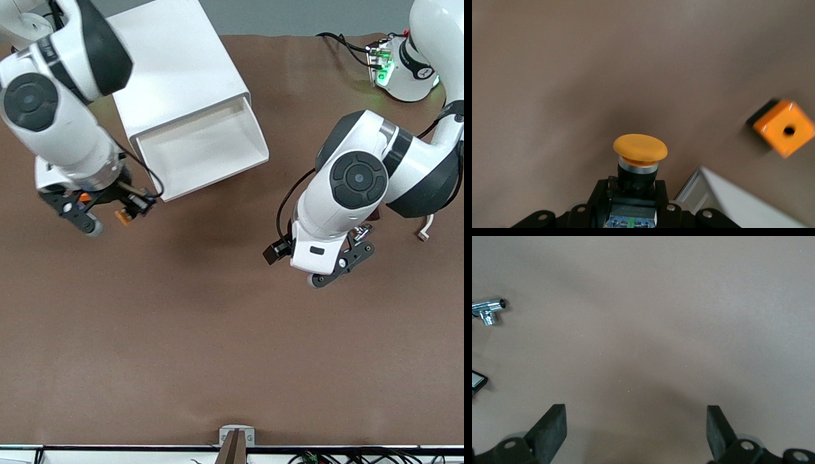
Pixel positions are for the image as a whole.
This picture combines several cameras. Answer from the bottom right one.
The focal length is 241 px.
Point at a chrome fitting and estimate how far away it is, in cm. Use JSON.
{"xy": [485, 310], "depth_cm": 35.9}
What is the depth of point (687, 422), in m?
0.446
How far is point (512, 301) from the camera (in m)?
0.374
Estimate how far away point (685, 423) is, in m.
0.446
